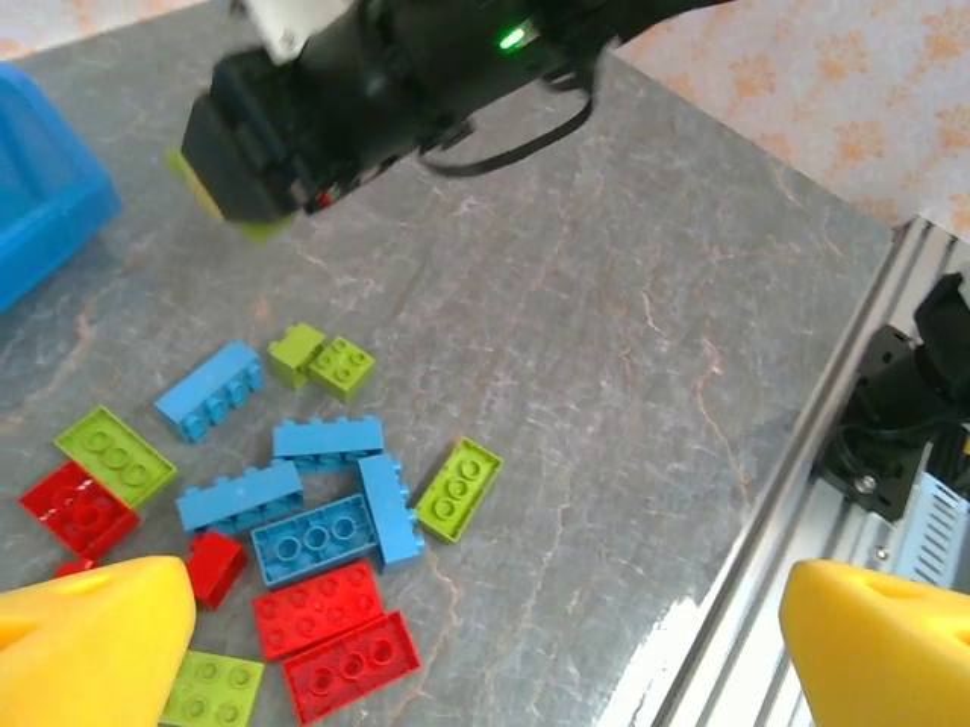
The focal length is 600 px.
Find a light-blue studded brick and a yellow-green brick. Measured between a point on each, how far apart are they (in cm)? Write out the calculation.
Light-blue studded brick: at (402, 546), depth ~ 33.1 cm
Yellow-green brick: at (456, 492), depth ~ 37.9 cm
Difference across the image ~ 3.5 cm
Depth difference = 37.9 - 33.1 = 4.8 cm
Straight-line distance = sqrt(difference across the image**2 + depth difference**2) = sqrt(3.5**2 + 4.8**2) = 5.9 cm
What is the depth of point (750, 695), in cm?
35.6
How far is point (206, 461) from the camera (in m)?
0.364
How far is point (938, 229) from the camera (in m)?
0.668
